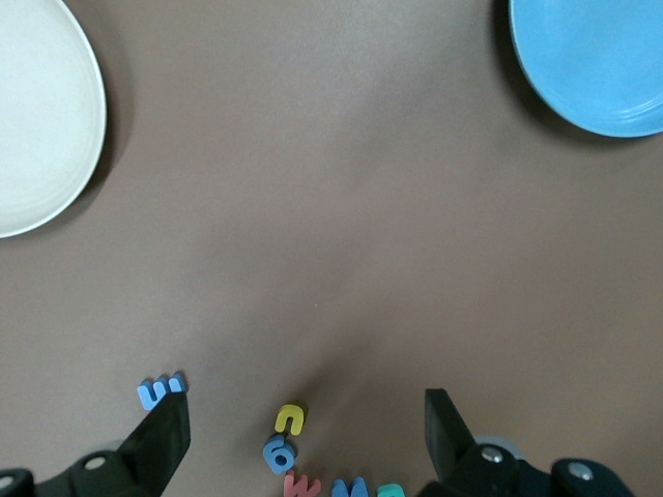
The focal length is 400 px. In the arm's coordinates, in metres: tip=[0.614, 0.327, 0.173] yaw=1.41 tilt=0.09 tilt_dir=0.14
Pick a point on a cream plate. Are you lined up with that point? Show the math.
Cream plate: at (41, 124)
Spot straight below the gripper: (313, 279)
Offset right in the image ≈ -0.197 m
Offset up in the image ≈ 0.125 m
Image right, in the arm's axes = (cos(yaw), sin(yaw)) = (cos(1.41), sin(1.41)) = (0.160, 0.987)
Image up, in the arm's axes = (-sin(yaw), cos(yaw)) = (-0.987, 0.160)
Move = offset right * image right + offset up * image up = -0.197 * (0.160, 0.987) + 0.125 * (-0.987, 0.160) = (-0.155, -0.174) m
New position = tip + move = (0.614, 0.327) + (-0.155, -0.174) = (0.459, 0.153) m
Distance to move = sqrt((-0.155)^2 + (-0.174)^2) = 0.233 m
Lined up (within 0.02 m)? 0.233 >= 0.02, so no
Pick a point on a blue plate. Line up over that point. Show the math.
Blue plate: at (591, 61)
Spot straight below the gripper: (313, 279)
Offset right in the image ≈ 0.218 m
Offset up in the image ≈ 0.169 m
Image right, in the arm's axes = (cos(yaw), sin(yaw)) = (cos(1.41), sin(1.41)) = (0.160, 0.987)
Image up, in the arm's axes = (-sin(yaw), cos(yaw)) = (-0.987, 0.160)
Move = offset right * image right + offset up * image up = 0.218 * (0.160, 0.987) + 0.169 * (-0.987, 0.160) = (-0.132, 0.242) m
New position = tip + move = (0.614, 0.327) + (-0.132, 0.242) = (0.482, 0.569) m
Distance to move = sqrt((-0.132)^2 + 0.242^2) = 0.276 m
Lined up already (within 0.02 m)? 0.276 >= 0.02, so no
